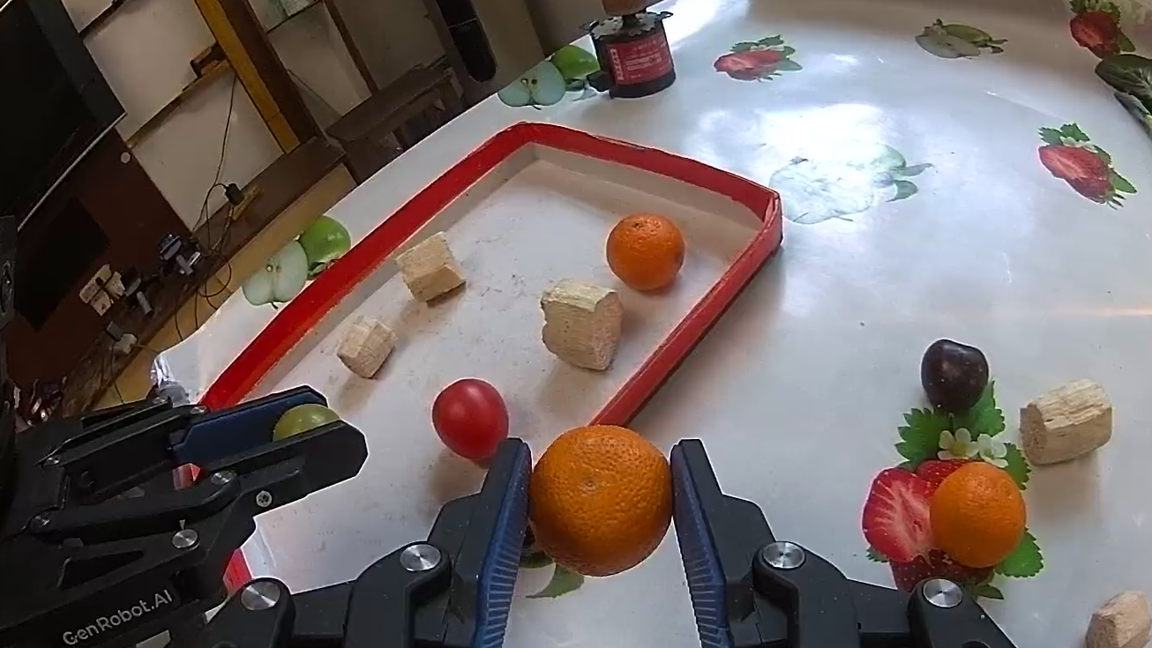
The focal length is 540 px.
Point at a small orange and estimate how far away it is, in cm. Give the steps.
Location: (643, 246)
Edge pixels: (606, 252), (684, 252)
Size in the image = 684 - 606 = 78 px
Actual size ≈ 3.6 cm
Distance = focal length × actual size / size in the image = 540 × 3.6 / 78 = 24.9 cm
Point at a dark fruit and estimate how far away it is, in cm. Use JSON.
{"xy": [952, 369], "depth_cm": 16.8}
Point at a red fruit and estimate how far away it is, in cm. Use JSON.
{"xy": [898, 501], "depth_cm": 16.4}
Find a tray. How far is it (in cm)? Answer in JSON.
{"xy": [526, 211], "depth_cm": 33.2}
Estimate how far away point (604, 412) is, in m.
0.19
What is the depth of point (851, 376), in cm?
20.3
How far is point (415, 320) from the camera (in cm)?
29.5
